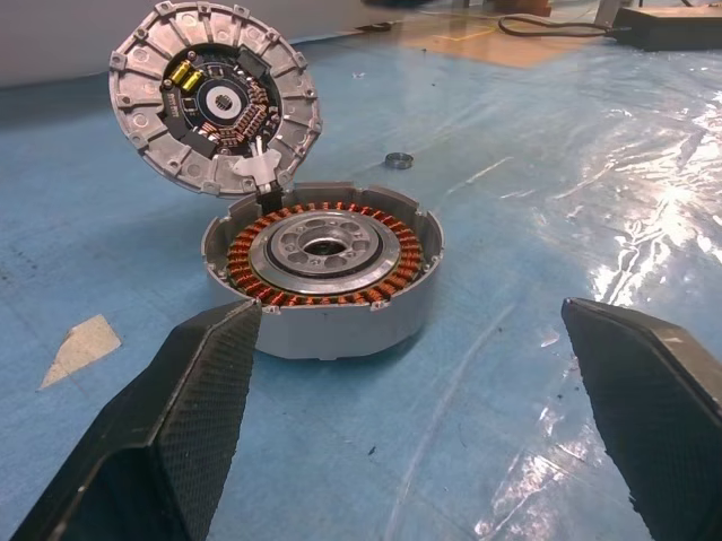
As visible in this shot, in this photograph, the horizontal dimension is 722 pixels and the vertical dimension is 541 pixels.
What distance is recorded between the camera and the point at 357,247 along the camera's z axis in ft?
0.581

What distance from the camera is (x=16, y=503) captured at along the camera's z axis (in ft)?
0.400

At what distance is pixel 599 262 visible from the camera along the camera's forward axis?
0.734ft

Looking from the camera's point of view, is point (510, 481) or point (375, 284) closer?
point (510, 481)

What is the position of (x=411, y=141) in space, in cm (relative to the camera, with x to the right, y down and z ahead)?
(4.0, -10.2, 35.2)

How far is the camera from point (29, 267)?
21.1 centimetres

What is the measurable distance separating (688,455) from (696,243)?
226mm

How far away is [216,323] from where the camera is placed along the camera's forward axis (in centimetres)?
8.2

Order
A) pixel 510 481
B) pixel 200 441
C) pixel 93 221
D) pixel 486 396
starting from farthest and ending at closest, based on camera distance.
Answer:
pixel 93 221
pixel 486 396
pixel 510 481
pixel 200 441

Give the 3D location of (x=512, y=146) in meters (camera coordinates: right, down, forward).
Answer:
(0.118, -0.097, 0.347)

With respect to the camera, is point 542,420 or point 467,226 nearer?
point 542,420

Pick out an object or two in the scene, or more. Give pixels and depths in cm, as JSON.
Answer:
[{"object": "housing", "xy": [324, 264], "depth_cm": 16.5}]

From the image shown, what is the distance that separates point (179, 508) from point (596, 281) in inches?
8.05

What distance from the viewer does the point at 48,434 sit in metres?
0.139

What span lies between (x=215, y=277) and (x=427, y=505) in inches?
3.87

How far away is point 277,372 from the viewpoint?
0.527 ft

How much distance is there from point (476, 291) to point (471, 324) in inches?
0.88

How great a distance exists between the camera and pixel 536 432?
14.6 cm
